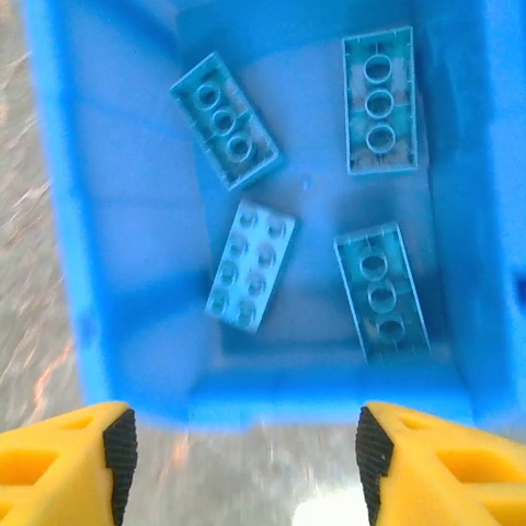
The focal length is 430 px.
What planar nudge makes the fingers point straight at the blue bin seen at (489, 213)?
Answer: 0.072 meters to the right / 0.030 meters up
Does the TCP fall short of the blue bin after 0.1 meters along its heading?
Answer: nope
